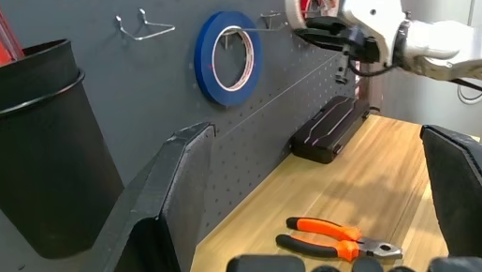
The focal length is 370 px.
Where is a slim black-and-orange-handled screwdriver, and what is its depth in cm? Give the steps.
Pixel: (351, 245)
Opposite edges: (337, 257), (343, 226)
Size in the image = √((343 − 337)² + (257 − 226)²) = 32 px
Physical size ≈ 4.1 cm
Depth = focal length × physical size ÷ size in the image = 370 × 4.1 ÷ 32 = 47.4 cm
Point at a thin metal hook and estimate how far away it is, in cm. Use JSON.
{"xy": [147, 22], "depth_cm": 35.8}
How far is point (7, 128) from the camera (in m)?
0.18
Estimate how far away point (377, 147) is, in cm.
66.7
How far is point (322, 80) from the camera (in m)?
0.72
